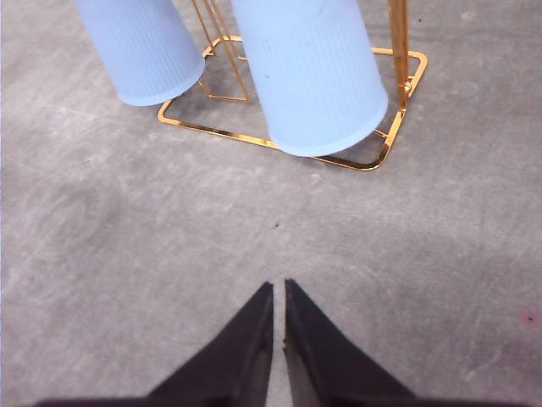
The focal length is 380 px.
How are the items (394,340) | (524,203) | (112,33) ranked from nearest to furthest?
(394,340) < (524,203) < (112,33)

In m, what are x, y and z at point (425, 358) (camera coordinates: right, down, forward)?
(0.078, 0.083, 0.205)

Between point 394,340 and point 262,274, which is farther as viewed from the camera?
point 262,274

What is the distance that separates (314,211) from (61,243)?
215 millimetres

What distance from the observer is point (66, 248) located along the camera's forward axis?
1.043 ft

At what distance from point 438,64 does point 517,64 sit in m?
0.06

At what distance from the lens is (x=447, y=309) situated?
0.705ft

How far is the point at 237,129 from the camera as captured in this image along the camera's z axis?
1.120 ft

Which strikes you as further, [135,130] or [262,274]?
[135,130]

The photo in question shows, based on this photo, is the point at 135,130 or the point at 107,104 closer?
the point at 135,130

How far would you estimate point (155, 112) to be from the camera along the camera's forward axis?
387mm

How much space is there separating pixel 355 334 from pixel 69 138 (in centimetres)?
34.9

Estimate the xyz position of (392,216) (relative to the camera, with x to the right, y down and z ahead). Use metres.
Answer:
(0.076, 0.009, 0.254)

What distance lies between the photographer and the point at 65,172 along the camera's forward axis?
37.3cm

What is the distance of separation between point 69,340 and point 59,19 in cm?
51.3

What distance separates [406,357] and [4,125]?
0.49 meters

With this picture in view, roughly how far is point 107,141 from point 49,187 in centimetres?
6.9

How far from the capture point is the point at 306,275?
0.814ft

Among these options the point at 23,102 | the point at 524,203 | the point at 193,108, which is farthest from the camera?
the point at 23,102

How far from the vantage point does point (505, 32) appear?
31.8 cm

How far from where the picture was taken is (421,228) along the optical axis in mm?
245

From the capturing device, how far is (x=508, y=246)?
224 millimetres

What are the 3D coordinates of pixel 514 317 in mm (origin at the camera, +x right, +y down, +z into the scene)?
(125, 61, 204)
